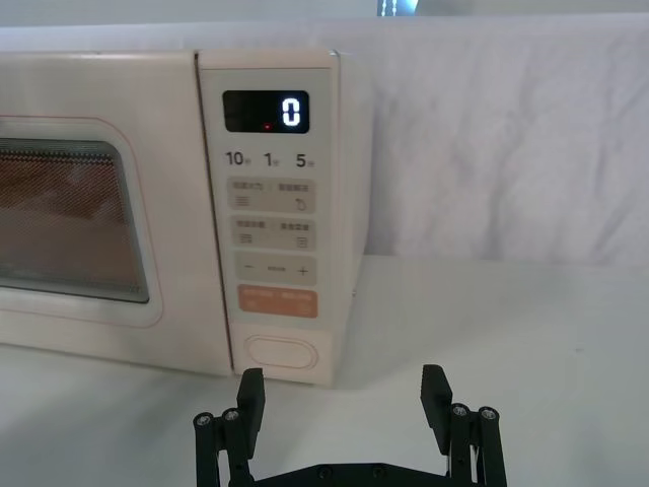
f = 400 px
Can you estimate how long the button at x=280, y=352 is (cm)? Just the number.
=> 5.4
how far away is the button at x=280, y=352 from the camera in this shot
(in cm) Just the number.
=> 30.6
